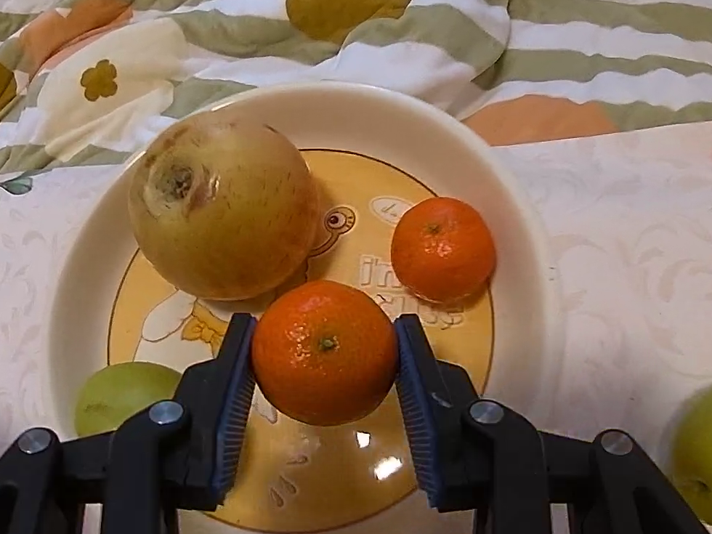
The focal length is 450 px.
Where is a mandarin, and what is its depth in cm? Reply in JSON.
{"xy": [442, 248], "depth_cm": 14.1}
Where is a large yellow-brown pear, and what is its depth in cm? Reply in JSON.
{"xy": [224, 211], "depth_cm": 13.6}
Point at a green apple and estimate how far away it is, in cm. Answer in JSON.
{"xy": [118, 396], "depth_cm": 12.1}
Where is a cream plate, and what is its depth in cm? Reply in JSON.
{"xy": [511, 185], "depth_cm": 14.5}
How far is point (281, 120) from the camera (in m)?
0.202
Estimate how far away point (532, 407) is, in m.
0.110
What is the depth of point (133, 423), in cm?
7.2
